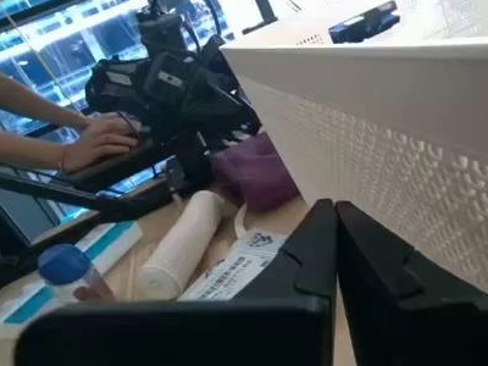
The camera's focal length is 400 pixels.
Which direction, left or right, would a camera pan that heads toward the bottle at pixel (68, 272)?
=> left
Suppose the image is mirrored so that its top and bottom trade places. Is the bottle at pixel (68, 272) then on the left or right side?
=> left
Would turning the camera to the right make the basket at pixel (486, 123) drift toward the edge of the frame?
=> no
